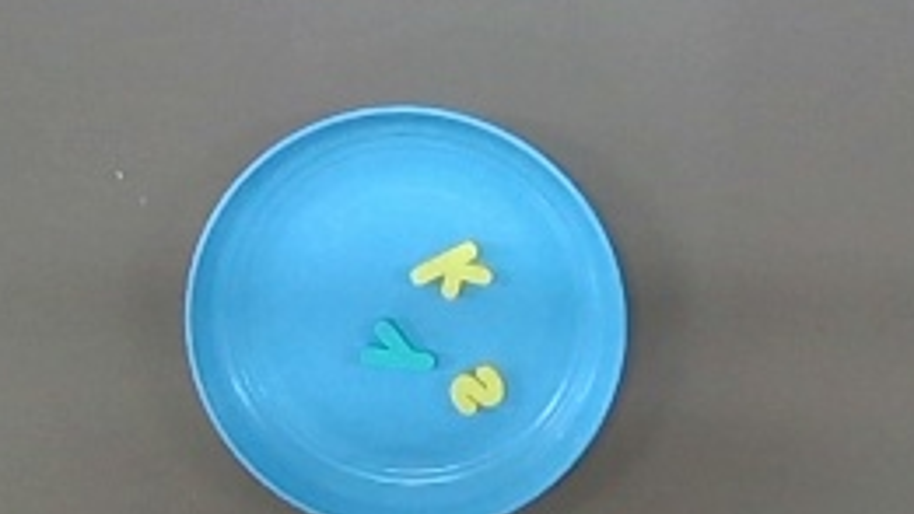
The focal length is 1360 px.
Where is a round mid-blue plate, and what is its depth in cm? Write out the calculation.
Position in the image: (400, 281)
Endpoints: (187, 321), (625, 321)
Size in pixels = 625 - 187 = 438 px
True size: about 19.8 cm
Depth = focal length * true size / size in pixels = 1360 * 19.8 / 438 = 61.5 cm
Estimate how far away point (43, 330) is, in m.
0.637
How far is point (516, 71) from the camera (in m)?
0.615
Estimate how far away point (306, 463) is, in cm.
62.8
